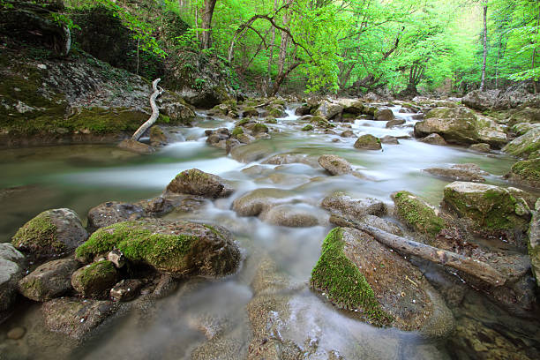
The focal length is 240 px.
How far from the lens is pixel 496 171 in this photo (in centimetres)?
546

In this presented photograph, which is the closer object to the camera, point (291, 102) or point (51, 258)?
point (51, 258)

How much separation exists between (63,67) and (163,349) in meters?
9.10

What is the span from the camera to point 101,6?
31.7 feet

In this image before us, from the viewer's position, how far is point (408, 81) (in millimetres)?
32062

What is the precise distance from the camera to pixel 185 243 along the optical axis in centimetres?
203

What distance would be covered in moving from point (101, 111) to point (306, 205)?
23.5 feet

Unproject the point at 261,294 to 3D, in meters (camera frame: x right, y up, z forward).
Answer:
(-0.07, -1.01, 2.07)

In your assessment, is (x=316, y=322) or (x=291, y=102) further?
(x=291, y=102)

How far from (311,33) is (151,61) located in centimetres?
822

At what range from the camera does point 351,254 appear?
202cm

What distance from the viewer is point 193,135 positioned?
329 inches

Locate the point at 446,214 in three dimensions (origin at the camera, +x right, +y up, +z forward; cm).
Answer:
(213, -42, 284)

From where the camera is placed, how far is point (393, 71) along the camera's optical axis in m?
26.3

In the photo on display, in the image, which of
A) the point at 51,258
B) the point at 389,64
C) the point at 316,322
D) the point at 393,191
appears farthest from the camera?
the point at 389,64

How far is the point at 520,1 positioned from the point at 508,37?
4520 mm

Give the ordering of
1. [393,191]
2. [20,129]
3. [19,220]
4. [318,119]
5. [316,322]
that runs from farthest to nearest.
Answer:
[318,119] → [20,129] → [393,191] → [19,220] → [316,322]

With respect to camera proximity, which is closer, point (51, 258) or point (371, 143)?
point (51, 258)

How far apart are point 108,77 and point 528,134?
13706 millimetres

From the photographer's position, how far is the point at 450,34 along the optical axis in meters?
24.3

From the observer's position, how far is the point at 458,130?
8.00m

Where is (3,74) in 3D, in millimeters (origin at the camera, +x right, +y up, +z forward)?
(-6638, 2622, 5848)

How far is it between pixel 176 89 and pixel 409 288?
1297cm
